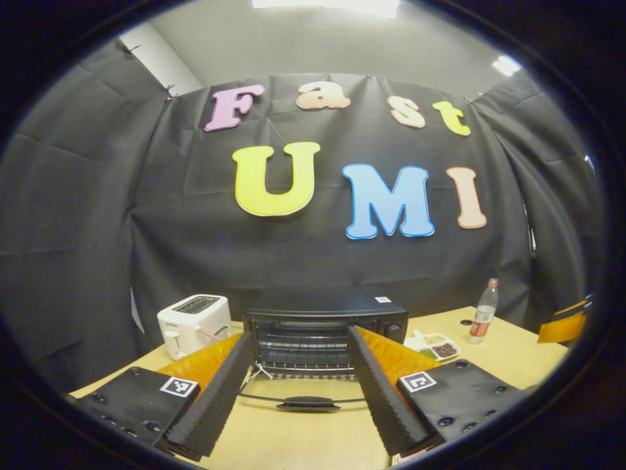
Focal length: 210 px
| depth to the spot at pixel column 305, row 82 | 842 mm |
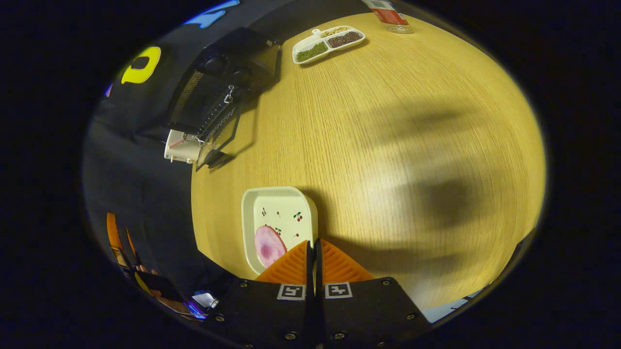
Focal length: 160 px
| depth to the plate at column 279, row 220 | 189 mm |
